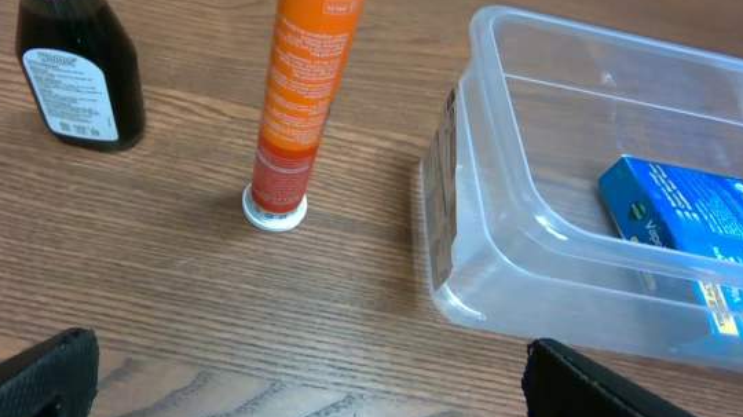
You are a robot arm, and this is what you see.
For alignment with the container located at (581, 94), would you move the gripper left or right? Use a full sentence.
With the gripper as reference, the container located at (581, 94) sits to the right.
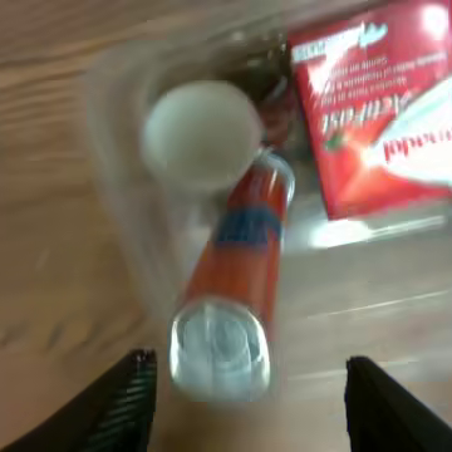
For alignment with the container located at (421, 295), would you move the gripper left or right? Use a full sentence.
With the gripper as reference, the container located at (421, 295) sits to the right.
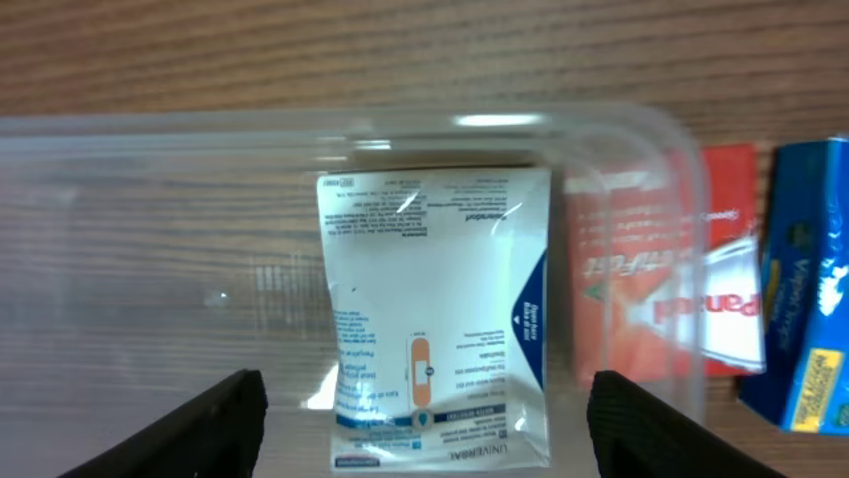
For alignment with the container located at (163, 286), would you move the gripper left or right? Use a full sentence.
With the gripper as reference, the container located at (163, 286) sits to the left.
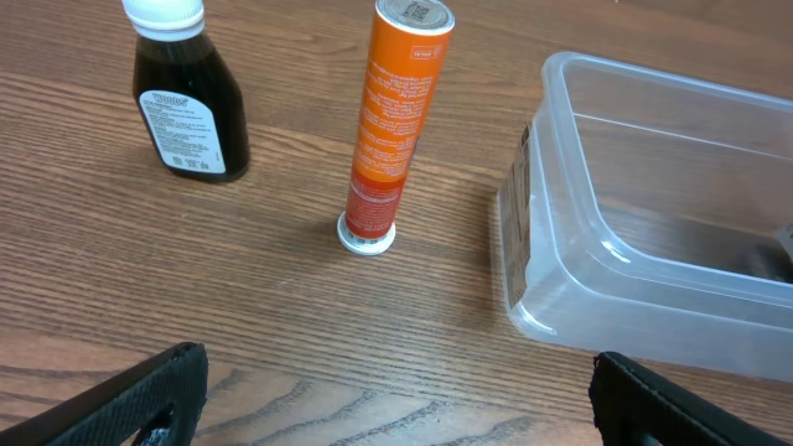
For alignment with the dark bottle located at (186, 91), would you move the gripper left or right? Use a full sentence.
With the gripper as reference, the dark bottle located at (186, 91) sits to the left.
